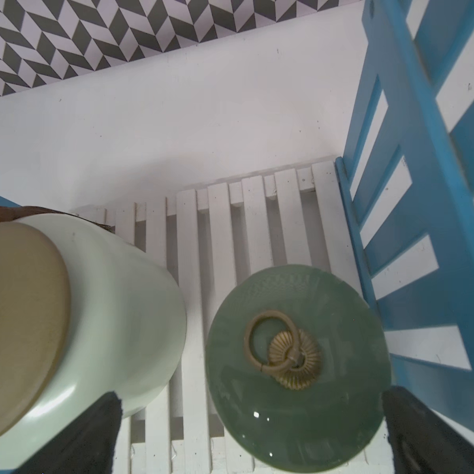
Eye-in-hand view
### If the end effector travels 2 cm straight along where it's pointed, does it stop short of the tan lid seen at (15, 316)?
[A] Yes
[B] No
A

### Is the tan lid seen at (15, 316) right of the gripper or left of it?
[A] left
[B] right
A

